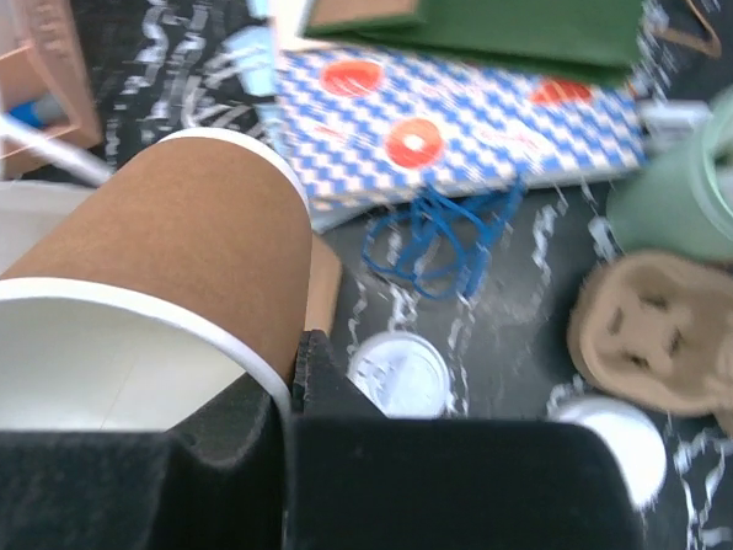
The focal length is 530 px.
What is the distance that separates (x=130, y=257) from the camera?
0.093 meters

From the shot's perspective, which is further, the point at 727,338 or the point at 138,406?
the point at 727,338

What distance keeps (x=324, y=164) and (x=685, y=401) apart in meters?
0.315

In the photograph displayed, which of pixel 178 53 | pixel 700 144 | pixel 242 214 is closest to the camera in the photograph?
pixel 242 214

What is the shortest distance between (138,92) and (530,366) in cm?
46.7

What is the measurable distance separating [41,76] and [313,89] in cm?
27.2

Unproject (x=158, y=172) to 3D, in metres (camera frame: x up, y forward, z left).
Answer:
(0.025, 0.127, 0.051)

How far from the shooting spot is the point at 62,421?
0.453 ft

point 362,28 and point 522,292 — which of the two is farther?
point 522,292

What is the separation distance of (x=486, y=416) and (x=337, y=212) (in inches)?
8.79

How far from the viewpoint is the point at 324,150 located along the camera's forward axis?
0.429 meters

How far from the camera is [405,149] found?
42.6cm

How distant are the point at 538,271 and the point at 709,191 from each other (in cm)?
16.6

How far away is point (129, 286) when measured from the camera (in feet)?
0.279

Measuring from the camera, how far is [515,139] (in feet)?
1.402

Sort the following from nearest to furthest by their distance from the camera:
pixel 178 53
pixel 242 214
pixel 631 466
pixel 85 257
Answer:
pixel 85 257, pixel 242 214, pixel 631 466, pixel 178 53

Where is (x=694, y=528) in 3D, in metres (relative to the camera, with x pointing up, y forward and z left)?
(-0.209, 0.456, -0.269)

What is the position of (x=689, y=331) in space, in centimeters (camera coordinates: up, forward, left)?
(-4.3, 42.6, -24.6)

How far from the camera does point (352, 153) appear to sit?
0.426 m

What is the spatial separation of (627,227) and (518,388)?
6.40 inches

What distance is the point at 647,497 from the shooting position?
17.11 inches

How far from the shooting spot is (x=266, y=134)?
1.621 ft

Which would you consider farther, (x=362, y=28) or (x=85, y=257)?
(x=362, y=28)
